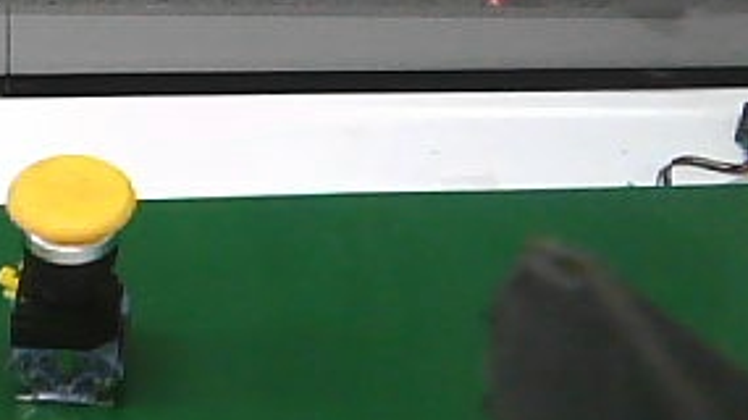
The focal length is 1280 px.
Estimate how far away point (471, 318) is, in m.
0.45
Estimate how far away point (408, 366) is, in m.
0.43
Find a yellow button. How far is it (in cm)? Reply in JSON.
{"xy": [74, 200], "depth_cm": 38.4}
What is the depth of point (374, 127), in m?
0.67
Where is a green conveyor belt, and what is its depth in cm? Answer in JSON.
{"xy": [308, 332], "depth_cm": 43.8}
